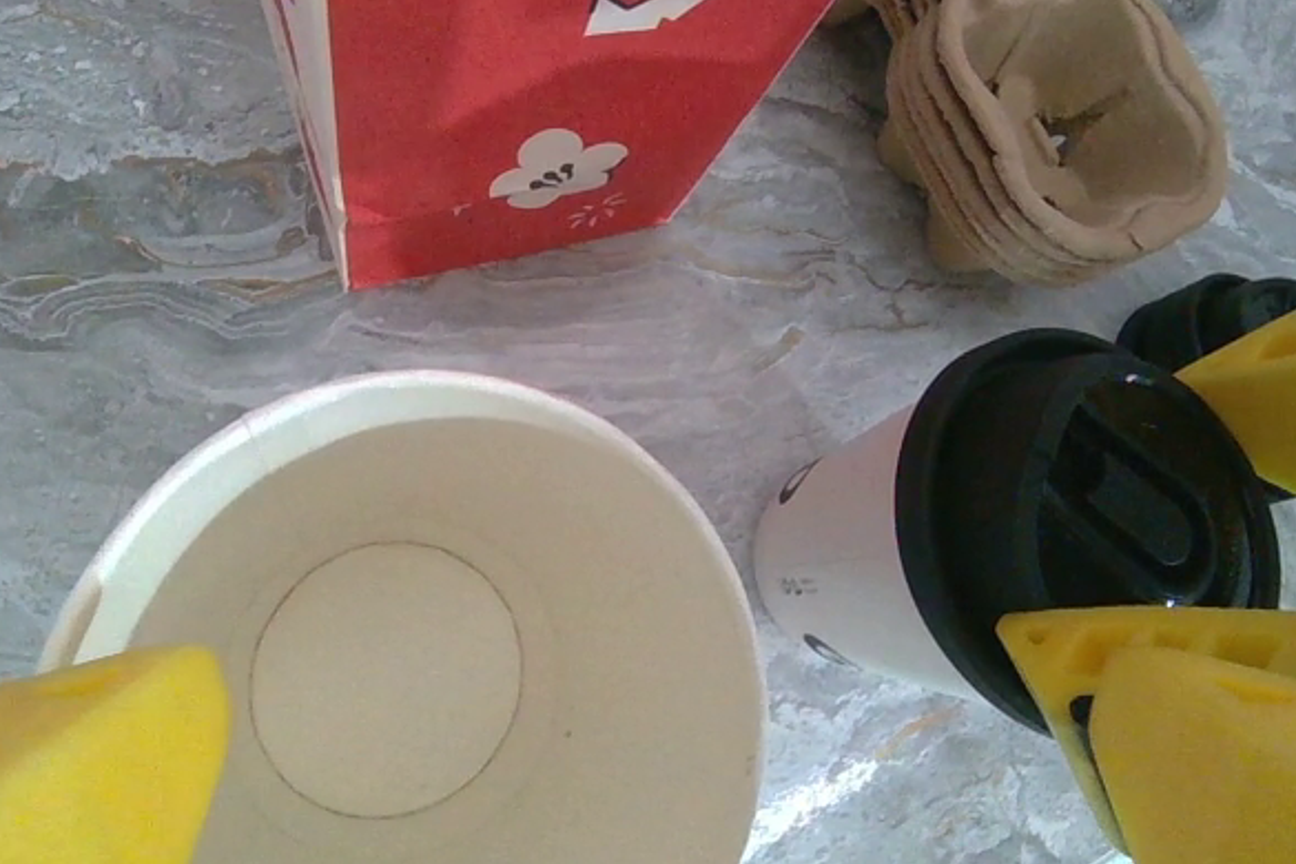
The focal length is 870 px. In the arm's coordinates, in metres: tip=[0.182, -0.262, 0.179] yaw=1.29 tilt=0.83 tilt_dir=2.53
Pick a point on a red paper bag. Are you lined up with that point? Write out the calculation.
Red paper bag: at (526, 36)
Where the gripper would land if it went straight down: (482, 676)
Offset right in the picture ≈ -0.011 m (measured in the arm's xy plane; from this camera angle, the point appears right of the landing spot)
Offset up in the picture ≈ 0.118 m
Picture right, in the arm's axes = (cos(yaw), sin(yaw)) = (cos(1.29), sin(1.29)) = (0.277, 0.961)
Picture up, in the arm's axes = (-sin(yaw), cos(yaw)) = (-0.961, 0.277)
Move = offset right * picture right + offset up * picture up = -0.011 * (0.277, 0.961) + 0.118 * (-0.961, 0.277) = (-0.116, 0.022) m
New position = tip + move = (0.182, -0.262) + (-0.116, 0.022) = (0.066, -0.240) m
Distance to move = sqrt((-0.116)^2 + 0.022^2) = 0.118 m
Lined up (within 0.02 m)? 0.118 >= 0.02, so no
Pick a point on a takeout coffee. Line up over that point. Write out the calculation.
Takeout coffee: at (1080, 501)
Where the gripper would land if it went straight down: (482, 676)
Offset right in the picture ≈ 0.106 m
Offset up in the picture ≈ 0.034 m
Picture right, in the arm's axes = (cos(yaw), sin(yaw)) = (cos(1.29), sin(1.29)) = (0.277, 0.961)
Picture up, in the arm's axes = (-sin(yaw), cos(yaw)) = (-0.961, 0.277)
Move = offset right * picture right + offset up * picture up = 0.106 * (0.277, 0.961) + 0.034 * (-0.961, 0.277) = (-0.003, 0.111) m
New position = tip + move = (0.182, -0.262) + (-0.003, 0.111) = (0.179, -0.151) m
Distance to move = sqrt((-0.003)^2 + 0.111^2) = 0.111 m
Already lined up (within 0.02 m)? 0.111 >= 0.02, so no
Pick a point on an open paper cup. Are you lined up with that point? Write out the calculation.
Open paper cup: at (404, 656)
Where the gripper would land if it went straight down: (482, 676)
Offset right in the picture ≈ -0.018 m
Offset up in the picture ≈ 0.004 m
Picture right, in the arm's axes = (cos(yaw), sin(yaw)) = (cos(1.29), sin(1.29)) = (0.277, 0.961)
Picture up, in the arm's axes = (-sin(yaw), cos(yaw)) = (-0.961, 0.277)
Move = offset right * picture right + offset up * picture up = -0.018 * (0.277, 0.961) + 0.004 * (-0.961, 0.277) = (-0.009, -0.016) m
New position = tip + move = (0.182, -0.262) + (-0.009, -0.016) = (0.173, -0.278) m
Distance to move = sqrt((-0.009)^2 + (-0.016)^2) = 0.018 m
Lined up (within 0.02 m)? 0.018 < 0.02, so yes
